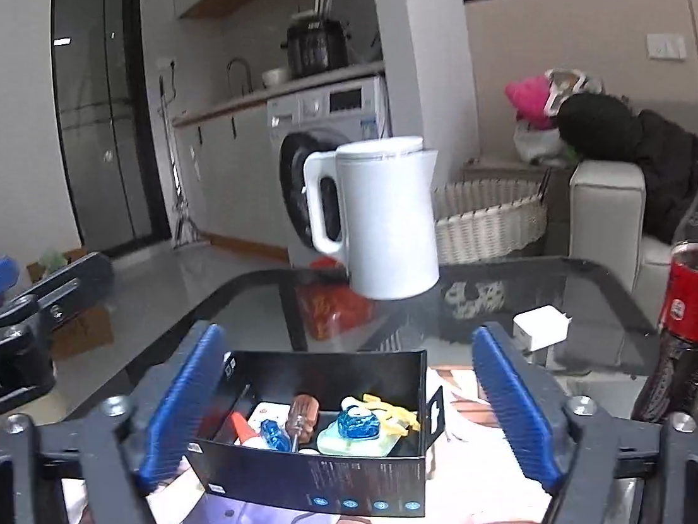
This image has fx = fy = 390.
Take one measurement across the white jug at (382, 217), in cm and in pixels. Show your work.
Real size ≈ 19.6 cm
Edge pixels: (310, 219), (433, 217)
Size in pixels = sqrt((433 - 310)^2 + (219 - 217)^2) = 123 px
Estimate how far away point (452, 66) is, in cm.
142.1
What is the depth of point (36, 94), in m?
1.293
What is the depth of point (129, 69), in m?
2.207
